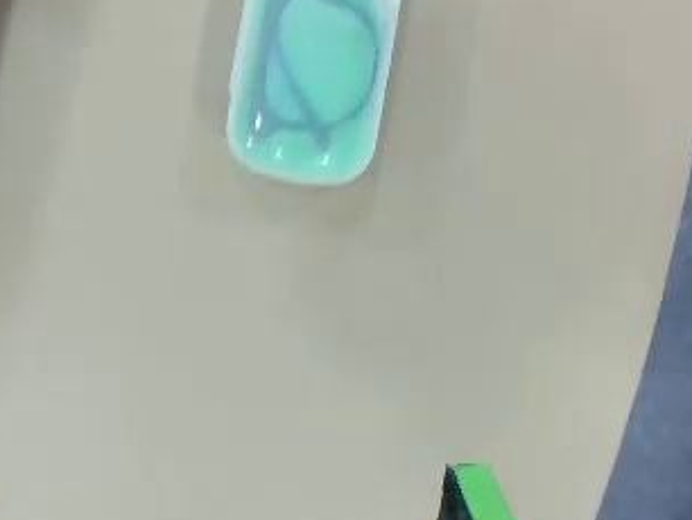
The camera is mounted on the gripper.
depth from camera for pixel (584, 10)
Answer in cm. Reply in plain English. From the viewpoint of this photo, pixel (584, 10) is 34.5 centimetres away.
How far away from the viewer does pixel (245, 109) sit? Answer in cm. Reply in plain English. The distance between the camera and pixel (245, 109) comes out to 31.9 centimetres.
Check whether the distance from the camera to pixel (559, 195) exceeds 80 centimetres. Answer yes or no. No.
